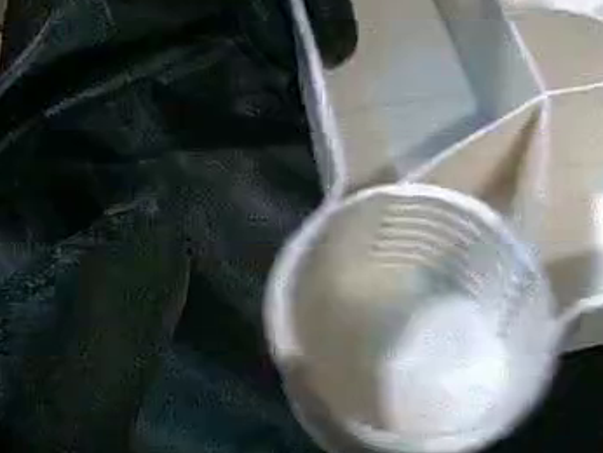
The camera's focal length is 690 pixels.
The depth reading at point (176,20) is 20.2 centimetres.
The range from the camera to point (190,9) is 20.5 centimetres.
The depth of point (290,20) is 19.7 centimetres.
